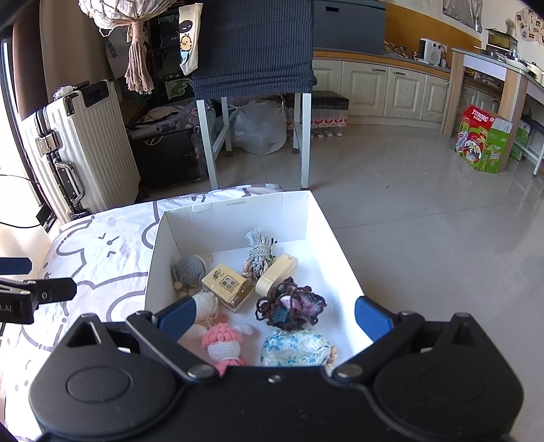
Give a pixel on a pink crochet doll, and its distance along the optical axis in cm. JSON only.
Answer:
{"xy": [223, 338], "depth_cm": 30.9}

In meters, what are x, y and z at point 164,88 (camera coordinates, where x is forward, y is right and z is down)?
(1.124, -0.618, -0.808)

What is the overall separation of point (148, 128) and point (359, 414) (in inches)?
41.89

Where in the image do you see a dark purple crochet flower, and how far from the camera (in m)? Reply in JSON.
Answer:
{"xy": [289, 306], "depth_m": 0.341}

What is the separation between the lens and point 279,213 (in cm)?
45.8

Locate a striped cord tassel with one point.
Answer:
(260, 252)

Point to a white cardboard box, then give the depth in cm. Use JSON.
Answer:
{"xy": [238, 221], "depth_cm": 45.1}

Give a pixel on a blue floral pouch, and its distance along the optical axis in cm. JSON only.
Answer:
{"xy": [296, 347], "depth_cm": 31.8}

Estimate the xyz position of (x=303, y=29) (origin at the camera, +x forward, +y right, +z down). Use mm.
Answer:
(524, 73, -567)

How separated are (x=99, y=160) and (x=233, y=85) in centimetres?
45.3

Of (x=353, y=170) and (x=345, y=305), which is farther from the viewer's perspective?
(x=353, y=170)

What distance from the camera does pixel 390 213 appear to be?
83.4cm

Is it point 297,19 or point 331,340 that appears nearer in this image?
point 331,340

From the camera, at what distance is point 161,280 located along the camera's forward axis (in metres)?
0.344

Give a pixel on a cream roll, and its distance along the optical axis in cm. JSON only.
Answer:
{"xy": [277, 275], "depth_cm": 39.1}

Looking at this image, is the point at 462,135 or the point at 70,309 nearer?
the point at 70,309

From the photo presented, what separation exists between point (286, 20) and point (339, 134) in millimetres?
909

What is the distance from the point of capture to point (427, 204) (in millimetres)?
874

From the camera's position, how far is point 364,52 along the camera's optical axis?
1177mm

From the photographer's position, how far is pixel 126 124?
94.2 centimetres

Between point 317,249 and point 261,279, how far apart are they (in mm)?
116

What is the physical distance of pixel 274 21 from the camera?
504mm

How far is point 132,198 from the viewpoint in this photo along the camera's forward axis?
829 millimetres
